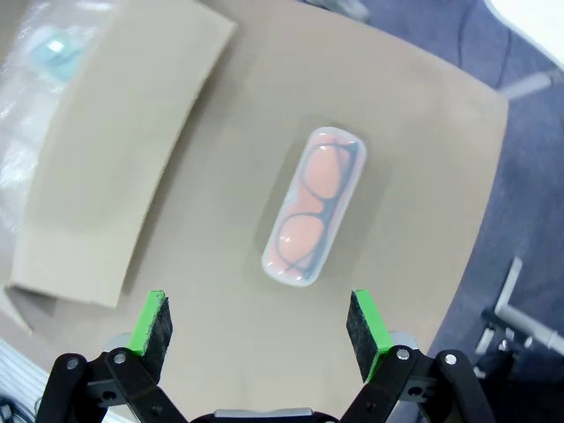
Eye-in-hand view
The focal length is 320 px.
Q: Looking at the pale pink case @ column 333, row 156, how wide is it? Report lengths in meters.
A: approximately 0.064 metres
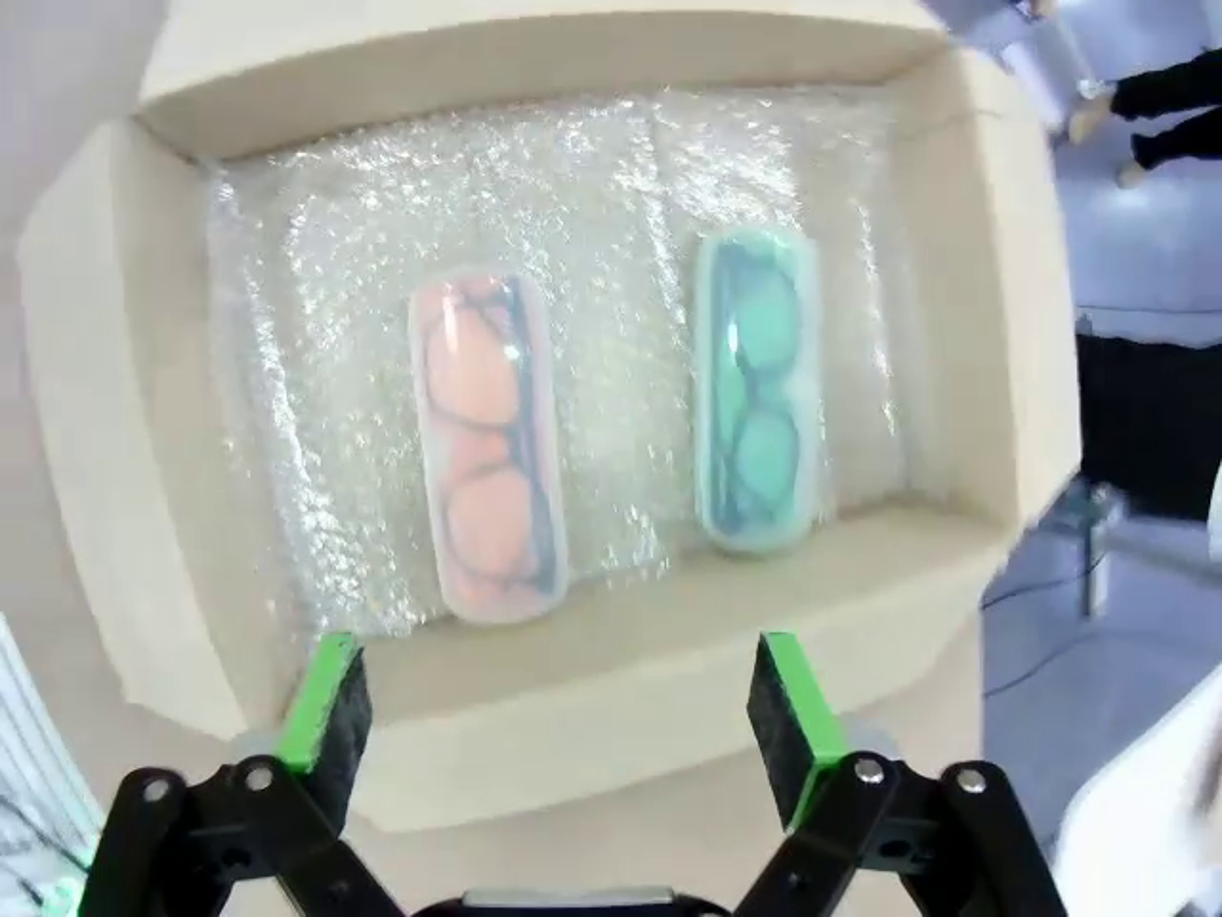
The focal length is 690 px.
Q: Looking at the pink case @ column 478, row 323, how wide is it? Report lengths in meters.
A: approximately 0.061 metres
